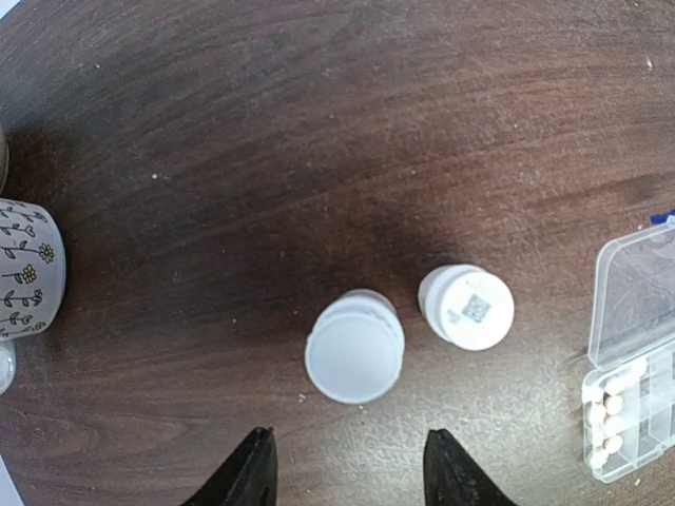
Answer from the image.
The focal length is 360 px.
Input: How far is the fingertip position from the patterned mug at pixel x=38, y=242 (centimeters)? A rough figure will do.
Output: 20
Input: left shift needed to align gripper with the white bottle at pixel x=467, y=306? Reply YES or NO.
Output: NO
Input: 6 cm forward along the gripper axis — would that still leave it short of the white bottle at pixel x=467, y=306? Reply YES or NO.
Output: NO
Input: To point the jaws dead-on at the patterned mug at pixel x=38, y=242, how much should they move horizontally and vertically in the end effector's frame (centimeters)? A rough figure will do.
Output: 18 to the left and 4 up
